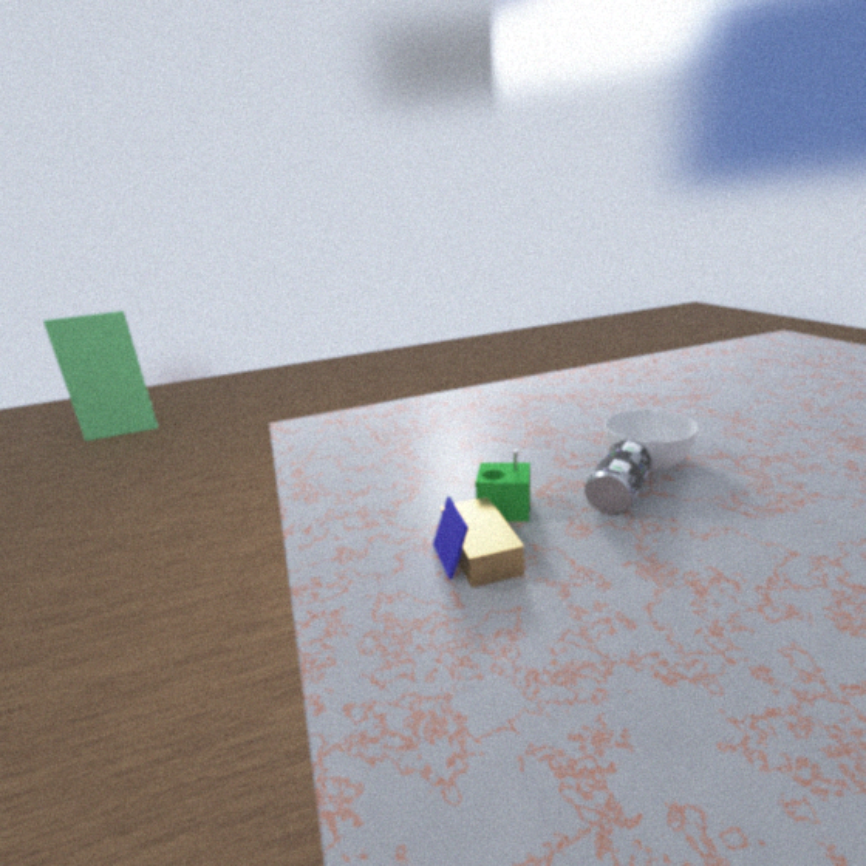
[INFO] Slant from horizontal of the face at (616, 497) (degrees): 90
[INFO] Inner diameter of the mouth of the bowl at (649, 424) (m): 0.135
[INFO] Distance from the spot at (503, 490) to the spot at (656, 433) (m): 0.352
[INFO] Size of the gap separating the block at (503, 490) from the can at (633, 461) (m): 0.075
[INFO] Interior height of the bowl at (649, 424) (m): 0.060
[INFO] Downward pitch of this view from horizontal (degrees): 22
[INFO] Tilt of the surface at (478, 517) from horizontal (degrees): 0
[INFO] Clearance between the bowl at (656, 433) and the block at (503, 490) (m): 0.161
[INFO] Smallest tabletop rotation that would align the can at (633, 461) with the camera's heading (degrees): 34
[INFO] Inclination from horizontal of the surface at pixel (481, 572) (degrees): 90
